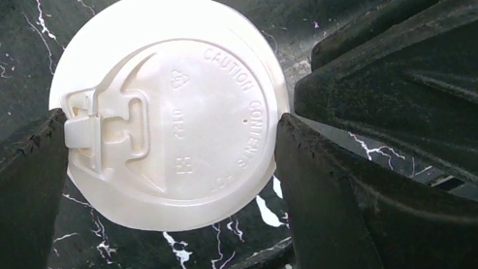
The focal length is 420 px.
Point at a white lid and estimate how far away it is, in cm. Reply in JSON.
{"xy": [170, 94], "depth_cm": 14.4}
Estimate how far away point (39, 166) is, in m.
0.114
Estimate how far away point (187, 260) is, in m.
0.283
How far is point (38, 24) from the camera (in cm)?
26.0
